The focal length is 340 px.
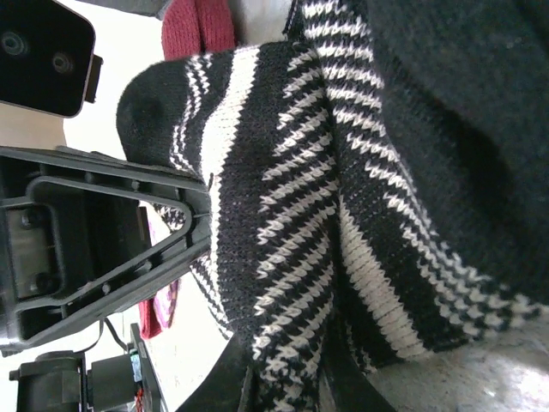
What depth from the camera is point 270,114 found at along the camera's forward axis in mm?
82

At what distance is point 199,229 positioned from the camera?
0.10m

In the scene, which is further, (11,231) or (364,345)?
(11,231)

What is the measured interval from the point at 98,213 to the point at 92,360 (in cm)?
40.3

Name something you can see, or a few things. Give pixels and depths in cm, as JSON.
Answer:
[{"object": "black-and-white sock", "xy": [343, 172], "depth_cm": 7.9}]

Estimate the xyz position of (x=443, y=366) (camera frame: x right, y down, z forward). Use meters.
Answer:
(0.036, 0.034, 0.071)

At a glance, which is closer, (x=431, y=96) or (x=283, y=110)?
(x=431, y=96)

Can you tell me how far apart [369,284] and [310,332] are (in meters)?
0.02

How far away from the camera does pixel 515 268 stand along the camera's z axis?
53mm

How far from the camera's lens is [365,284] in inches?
2.98

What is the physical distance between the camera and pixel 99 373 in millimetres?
424

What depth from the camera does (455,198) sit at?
0.06 m

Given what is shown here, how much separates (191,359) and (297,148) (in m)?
0.23

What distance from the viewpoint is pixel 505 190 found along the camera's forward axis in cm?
5.5

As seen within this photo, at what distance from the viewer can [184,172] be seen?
0.10m

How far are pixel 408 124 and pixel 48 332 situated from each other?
4.55 inches

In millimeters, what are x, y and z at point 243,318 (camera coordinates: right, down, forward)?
(-7, 22, 65)

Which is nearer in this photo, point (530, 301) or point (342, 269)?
point (530, 301)
